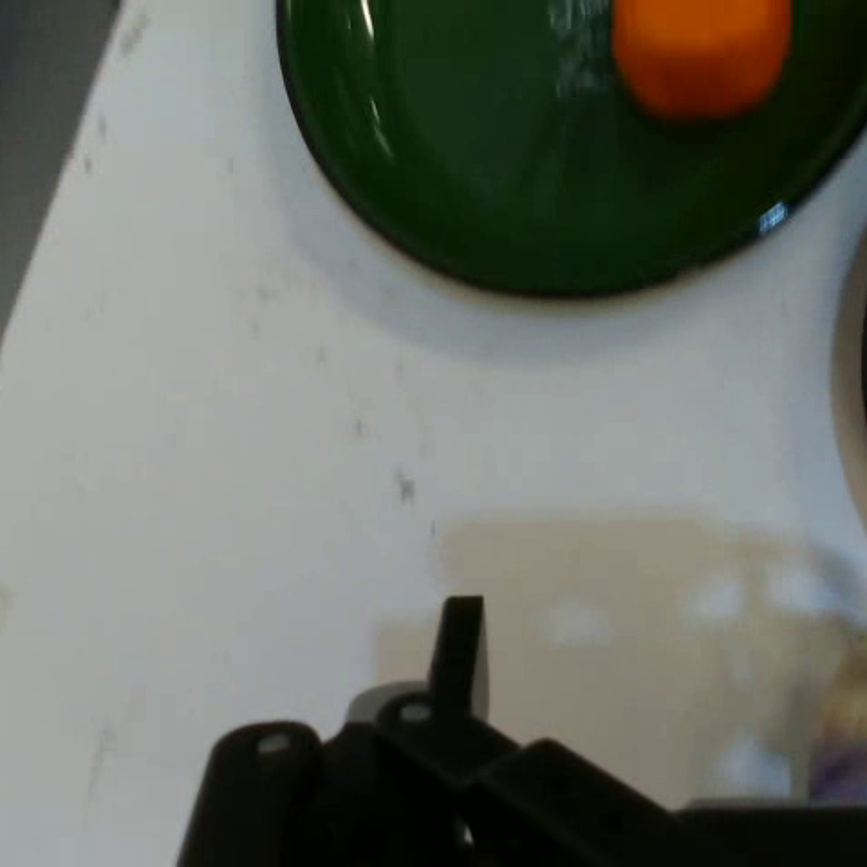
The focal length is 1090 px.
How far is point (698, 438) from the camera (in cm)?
38.6
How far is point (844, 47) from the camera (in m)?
0.368
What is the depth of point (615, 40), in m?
0.371
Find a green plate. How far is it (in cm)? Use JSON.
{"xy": [468, 199], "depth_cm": 40.7}
